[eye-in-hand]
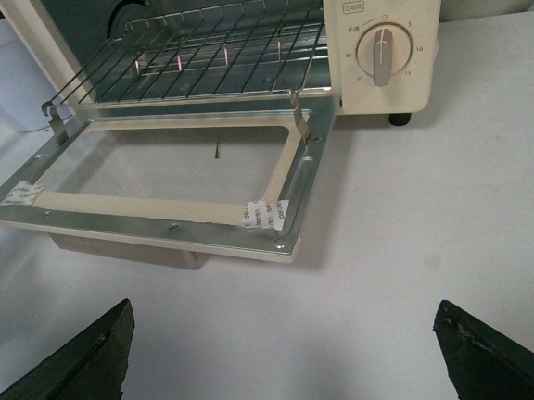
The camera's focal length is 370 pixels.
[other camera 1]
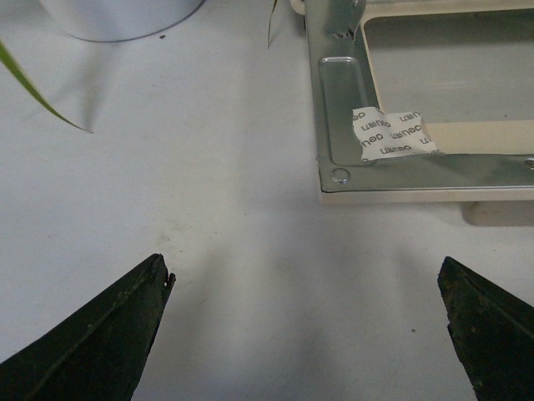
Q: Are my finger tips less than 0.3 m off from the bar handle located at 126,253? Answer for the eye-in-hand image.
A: yes
